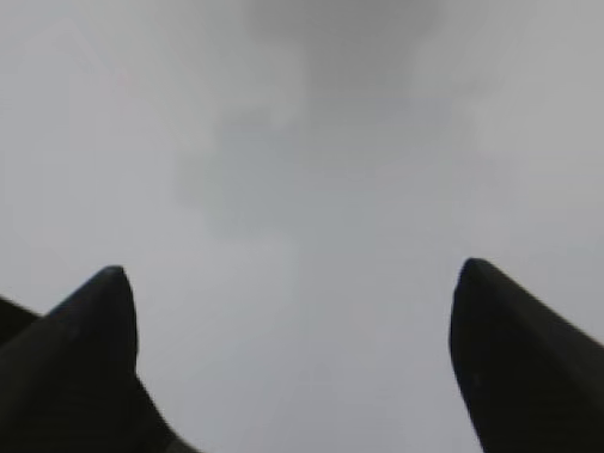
[request] How far does the camera sit from the point at x=402, y=166?
[1] 14cm
[2] 7cm
[3] 27cm
[reply] [3]
[request] Are the camera and the point at x=199, y=163 separated by more than 40cm?
[1] Yes
[2] No
[reply] [2]
[request] Depth to the point at x=330, y=347, please.
[1] 27cm
[2] 3cm
[3] 6cm
[4] 13cm
[reply] [1]
[request] Looking at this photo, is the point at x=510, y=377 or the point at x=345, y=398 farther from where the picture was taken?
[1] the point at x=510, y=377
[2] the point at x=345, y=398
[reply] [2]
